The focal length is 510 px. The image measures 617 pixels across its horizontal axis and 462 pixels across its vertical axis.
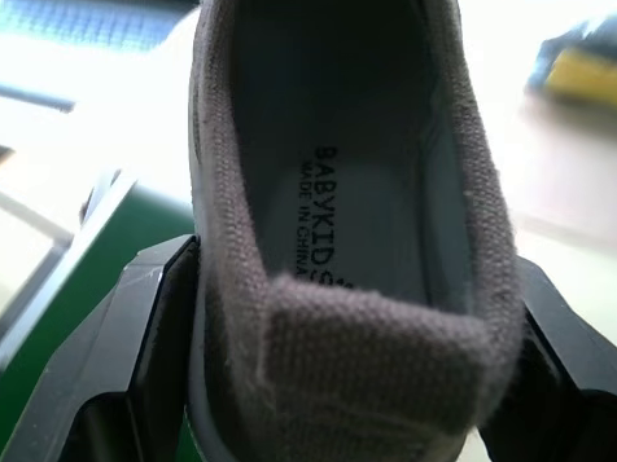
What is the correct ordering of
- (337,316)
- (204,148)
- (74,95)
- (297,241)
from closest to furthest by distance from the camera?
1. (337,316)
2. (204,148)
3. (297,241)
4. (74,95)

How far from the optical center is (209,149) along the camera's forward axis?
0.249 feet

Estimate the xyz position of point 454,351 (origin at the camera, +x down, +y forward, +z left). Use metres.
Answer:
(0.013, 0.057, -0.016)

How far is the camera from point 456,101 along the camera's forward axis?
80 millimetres

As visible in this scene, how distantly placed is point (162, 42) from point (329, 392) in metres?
0.479

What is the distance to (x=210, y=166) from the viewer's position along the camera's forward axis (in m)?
0.073

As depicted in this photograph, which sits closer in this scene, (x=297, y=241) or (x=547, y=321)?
(x=547, y=321)

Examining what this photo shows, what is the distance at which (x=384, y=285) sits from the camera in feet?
0.329

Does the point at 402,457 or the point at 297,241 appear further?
the point at 297,241

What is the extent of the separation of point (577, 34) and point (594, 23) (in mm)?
12

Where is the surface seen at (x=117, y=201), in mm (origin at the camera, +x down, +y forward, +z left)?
(-11, 190, 73)

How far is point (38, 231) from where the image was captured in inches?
9.30

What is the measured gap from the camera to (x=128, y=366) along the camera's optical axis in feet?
0.204

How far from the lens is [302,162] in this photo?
12.0 cm

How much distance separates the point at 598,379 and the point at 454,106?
43mm

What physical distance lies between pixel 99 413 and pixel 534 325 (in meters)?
0.058

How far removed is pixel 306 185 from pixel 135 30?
17.58 inches

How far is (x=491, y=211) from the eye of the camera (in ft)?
0.225

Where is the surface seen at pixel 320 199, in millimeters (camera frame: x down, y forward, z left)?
(-7, 118, -3)

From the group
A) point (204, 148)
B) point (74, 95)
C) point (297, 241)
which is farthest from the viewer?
point (74, 95)

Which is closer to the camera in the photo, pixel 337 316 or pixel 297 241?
pixel 337 316

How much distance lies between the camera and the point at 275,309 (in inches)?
2.24
